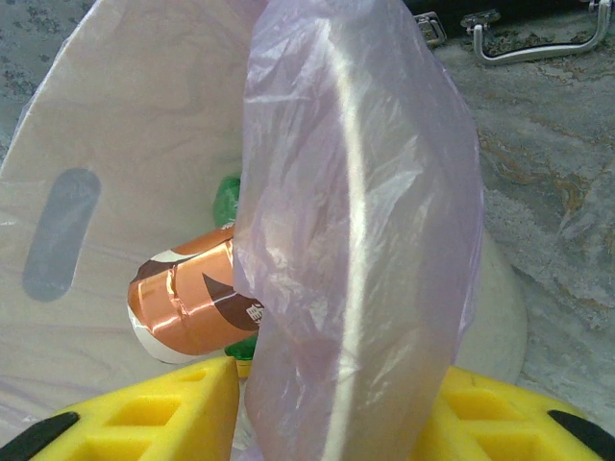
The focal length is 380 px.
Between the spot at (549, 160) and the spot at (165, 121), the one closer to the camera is the spot at (165, 121).
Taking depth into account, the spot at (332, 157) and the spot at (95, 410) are six centimetres apart.
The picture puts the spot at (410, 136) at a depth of six centimetres.
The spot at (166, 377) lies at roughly eight centimetres from the camera.
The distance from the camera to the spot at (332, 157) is seven centimetres.
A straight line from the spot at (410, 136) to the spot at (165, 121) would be twenty-two centimetres long.
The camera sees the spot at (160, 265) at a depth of eighteen centimetres.
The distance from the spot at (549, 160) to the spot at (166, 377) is thirty-four centimetres.
